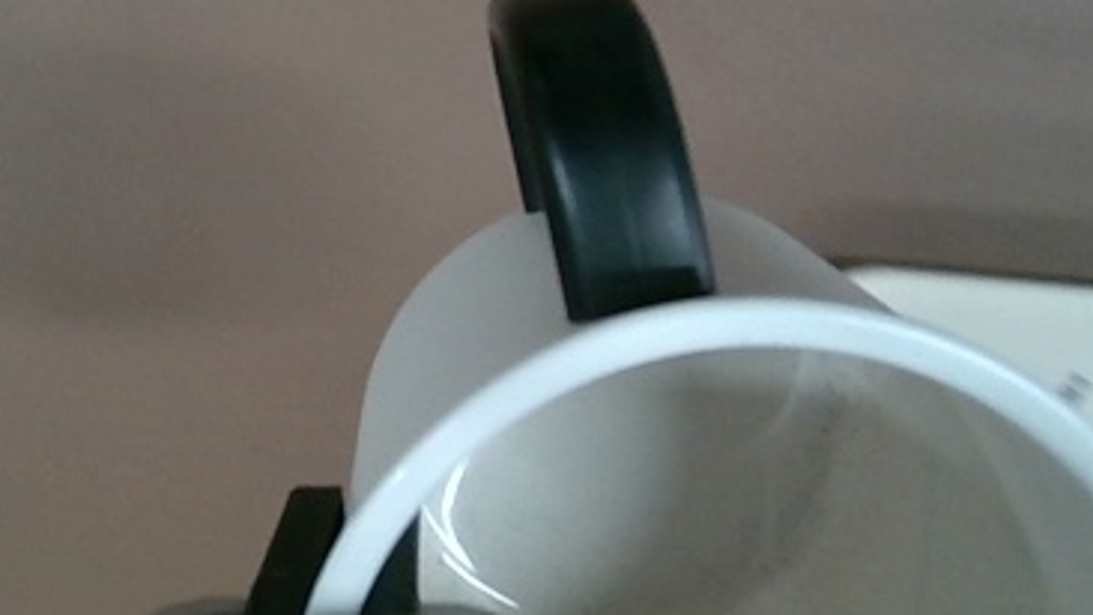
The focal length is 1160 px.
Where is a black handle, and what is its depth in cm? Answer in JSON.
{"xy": [592, 114], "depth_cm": 11.7}
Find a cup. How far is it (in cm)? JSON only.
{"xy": [763, 482], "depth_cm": 18.5}
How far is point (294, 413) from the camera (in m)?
0.423
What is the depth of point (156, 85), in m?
0.395
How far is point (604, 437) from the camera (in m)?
0.187
